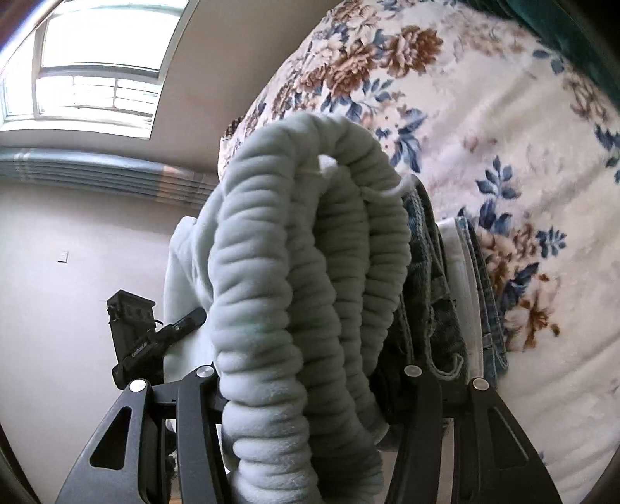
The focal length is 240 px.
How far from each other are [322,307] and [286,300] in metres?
0.01

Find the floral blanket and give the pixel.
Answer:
(504,136)

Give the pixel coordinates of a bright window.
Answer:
(97, 66)

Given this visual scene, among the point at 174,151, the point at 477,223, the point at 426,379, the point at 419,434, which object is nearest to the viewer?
the point at 419,434

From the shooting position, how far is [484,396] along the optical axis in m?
0.06

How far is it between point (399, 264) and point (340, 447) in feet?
0.23

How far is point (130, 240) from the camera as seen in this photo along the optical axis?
150.8 centimetres

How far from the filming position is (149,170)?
1.31 metres

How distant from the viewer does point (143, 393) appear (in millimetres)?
62

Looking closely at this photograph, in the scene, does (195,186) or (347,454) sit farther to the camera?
(195,186)

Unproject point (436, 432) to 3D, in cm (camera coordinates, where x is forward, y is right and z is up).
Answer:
(4.8, 3.7, -4.9)

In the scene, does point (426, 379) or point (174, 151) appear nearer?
point (426, 379)

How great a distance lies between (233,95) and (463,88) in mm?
1188

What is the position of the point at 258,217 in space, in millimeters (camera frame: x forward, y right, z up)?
(63, -13, 12)

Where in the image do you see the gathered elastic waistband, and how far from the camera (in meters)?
(295, 248), 0.069 meters

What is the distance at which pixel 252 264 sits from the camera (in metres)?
0.06

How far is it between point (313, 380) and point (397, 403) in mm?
34

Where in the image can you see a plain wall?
(78, 240)

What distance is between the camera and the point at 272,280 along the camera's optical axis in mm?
61

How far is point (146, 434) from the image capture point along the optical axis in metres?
0.05

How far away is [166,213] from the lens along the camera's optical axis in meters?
1.74
